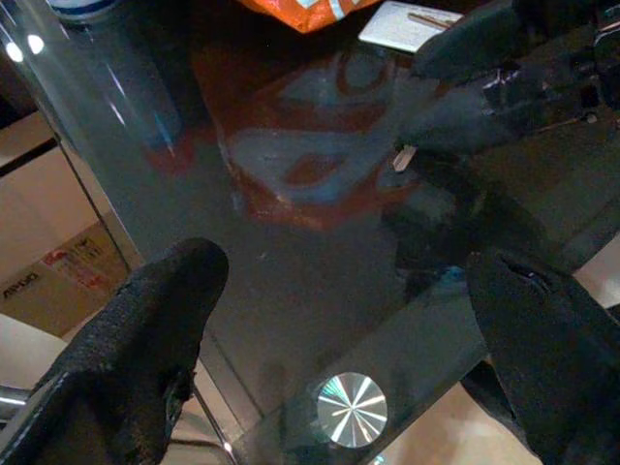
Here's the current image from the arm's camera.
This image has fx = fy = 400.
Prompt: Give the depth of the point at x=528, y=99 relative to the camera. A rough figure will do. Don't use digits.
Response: fifteen centimetres

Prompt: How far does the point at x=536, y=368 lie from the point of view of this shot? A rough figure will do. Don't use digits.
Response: seven centimetres

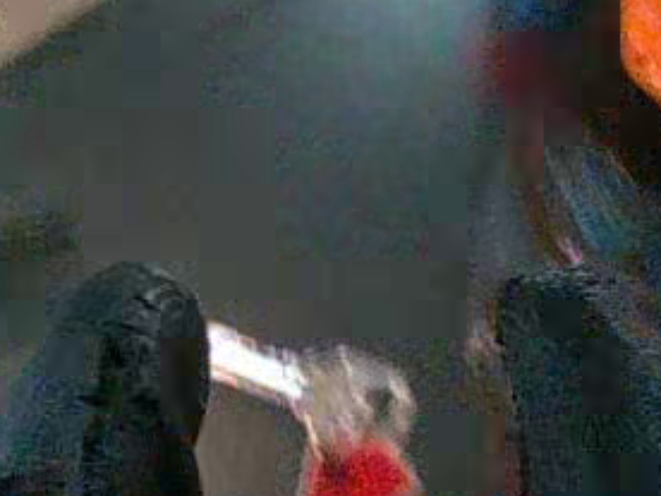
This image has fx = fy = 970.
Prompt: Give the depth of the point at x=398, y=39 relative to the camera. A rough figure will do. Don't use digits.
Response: twenty-five centimetres

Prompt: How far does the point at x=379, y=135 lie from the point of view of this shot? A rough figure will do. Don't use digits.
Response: twenty-four centimetres

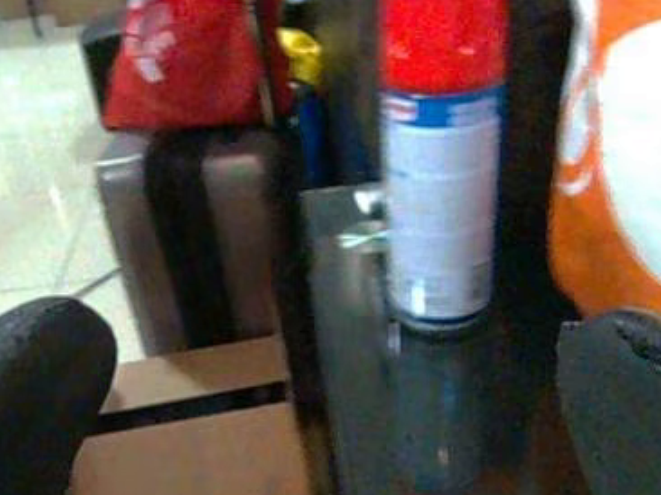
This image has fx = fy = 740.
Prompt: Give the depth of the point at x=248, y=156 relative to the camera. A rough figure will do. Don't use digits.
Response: one hundred seven centimetres

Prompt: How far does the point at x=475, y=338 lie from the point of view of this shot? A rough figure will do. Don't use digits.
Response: forty-five centimetres

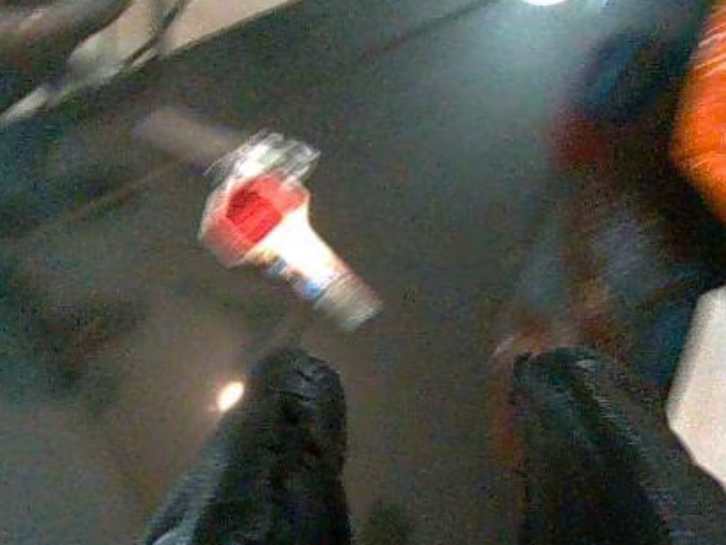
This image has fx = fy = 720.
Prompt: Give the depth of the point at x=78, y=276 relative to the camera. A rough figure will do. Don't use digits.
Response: eighteen centimetres

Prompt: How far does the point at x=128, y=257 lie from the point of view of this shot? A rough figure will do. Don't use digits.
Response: eighteen centimetres

